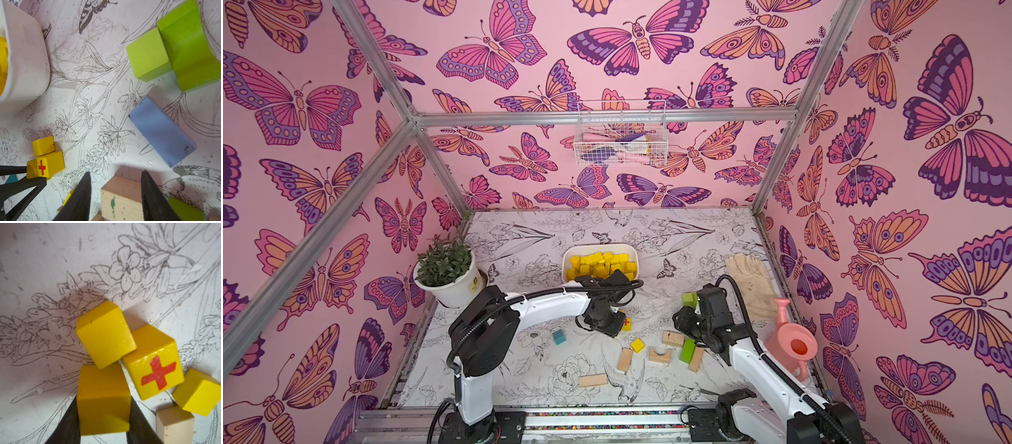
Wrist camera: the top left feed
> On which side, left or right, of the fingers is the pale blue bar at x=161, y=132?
Right
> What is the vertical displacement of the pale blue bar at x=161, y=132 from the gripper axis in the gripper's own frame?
Up 1.8 centimeters
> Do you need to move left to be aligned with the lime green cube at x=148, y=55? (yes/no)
No
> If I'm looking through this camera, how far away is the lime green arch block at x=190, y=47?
10.2 centimeters
